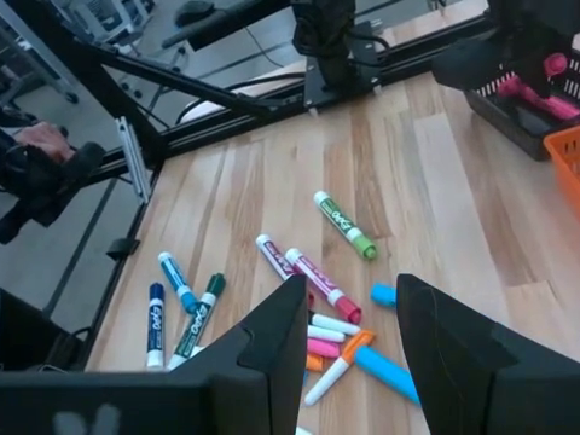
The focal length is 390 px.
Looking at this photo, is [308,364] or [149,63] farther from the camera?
[149,63]

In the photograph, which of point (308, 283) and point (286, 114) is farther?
point (286, 114)

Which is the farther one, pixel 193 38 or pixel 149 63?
pixel 193 38

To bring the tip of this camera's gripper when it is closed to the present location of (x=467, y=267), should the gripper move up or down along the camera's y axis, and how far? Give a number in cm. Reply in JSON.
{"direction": "down", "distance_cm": 2.9}

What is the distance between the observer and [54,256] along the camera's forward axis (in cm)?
227.1

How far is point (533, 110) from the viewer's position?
445 mm

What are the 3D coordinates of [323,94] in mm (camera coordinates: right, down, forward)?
(53, -192, 613)

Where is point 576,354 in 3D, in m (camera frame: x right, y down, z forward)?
(0.220, 0.105, 0.285)

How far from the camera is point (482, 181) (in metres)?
0.418

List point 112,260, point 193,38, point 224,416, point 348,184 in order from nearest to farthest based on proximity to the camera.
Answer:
point 224,416 < point 348,184 < point 112,260 < point 193,38

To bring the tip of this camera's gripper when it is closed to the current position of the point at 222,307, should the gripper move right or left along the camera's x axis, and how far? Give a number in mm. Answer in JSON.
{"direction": "left", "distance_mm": 96}

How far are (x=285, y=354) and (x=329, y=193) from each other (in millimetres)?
447

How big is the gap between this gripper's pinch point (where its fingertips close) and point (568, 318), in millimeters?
291

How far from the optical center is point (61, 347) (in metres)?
0.503

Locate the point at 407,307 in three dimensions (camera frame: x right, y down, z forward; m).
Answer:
(0.028, 0.022, 0.092)

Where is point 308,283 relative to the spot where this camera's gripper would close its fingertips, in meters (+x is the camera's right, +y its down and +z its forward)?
(0.004, 0.053, 0.320)

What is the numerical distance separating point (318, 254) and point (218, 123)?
384 mm

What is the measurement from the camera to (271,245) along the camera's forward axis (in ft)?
1.557

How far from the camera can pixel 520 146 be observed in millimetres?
418

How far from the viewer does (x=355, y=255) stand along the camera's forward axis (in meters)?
0.432

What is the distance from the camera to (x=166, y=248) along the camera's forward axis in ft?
1.918

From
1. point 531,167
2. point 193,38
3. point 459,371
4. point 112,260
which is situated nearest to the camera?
point 459,371

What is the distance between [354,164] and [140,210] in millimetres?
374

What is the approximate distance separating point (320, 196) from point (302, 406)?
0.240 meters

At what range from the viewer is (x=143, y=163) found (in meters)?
0.694

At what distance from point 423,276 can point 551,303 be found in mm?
111

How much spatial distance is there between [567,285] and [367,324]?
17.6 centimetres
